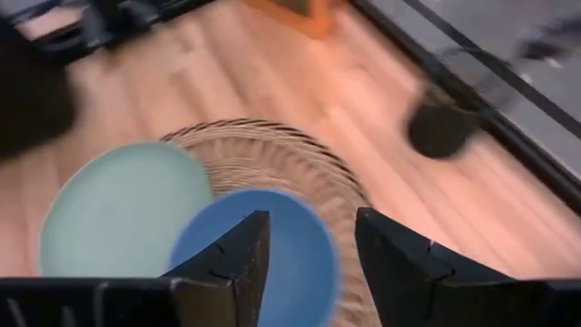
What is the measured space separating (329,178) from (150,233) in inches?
8.85

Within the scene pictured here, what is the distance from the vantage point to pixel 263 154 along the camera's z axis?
385 mm

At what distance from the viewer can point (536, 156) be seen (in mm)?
339

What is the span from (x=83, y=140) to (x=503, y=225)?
1.856 feet

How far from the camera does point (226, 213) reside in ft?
0.953

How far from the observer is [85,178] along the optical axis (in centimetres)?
37.1

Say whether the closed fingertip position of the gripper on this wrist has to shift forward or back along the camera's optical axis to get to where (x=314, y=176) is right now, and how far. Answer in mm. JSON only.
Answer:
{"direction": "forward", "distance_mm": 255}

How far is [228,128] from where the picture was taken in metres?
0.409

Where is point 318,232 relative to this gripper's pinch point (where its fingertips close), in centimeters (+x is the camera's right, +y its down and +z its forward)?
(1.7, 4.3, 15.8)

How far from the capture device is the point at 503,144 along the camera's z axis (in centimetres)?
36.5

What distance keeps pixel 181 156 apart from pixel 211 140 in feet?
0.173

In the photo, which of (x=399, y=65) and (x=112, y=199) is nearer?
(x=112, y=199)

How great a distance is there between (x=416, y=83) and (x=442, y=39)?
10.2cm

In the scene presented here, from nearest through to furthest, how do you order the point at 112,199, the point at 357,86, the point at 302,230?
the point at 302,230 < the point at 112,199 < the point at 357,86

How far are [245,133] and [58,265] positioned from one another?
263 mm

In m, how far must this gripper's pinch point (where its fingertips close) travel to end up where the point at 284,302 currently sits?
0.188

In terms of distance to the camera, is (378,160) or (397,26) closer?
(378,160)

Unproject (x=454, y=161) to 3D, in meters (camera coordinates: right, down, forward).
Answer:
(0.207, -0.005, 0.362)

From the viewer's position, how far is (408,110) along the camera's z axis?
40.2 centimetres

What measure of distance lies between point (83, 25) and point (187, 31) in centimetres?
18.4

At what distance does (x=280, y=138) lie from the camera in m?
0.390

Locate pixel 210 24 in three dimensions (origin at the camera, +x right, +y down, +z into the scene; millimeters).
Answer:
(-141, -253, 521)

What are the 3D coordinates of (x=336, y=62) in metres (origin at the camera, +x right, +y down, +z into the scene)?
(0.074, -0.160, 0.453)

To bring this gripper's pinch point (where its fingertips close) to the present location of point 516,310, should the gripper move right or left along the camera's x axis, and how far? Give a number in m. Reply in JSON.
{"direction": "right", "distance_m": 0.022}

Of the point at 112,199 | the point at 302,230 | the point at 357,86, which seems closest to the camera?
the point at 302,230

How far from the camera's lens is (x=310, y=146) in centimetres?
38.1

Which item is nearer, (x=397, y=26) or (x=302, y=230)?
(x=302, y=230)
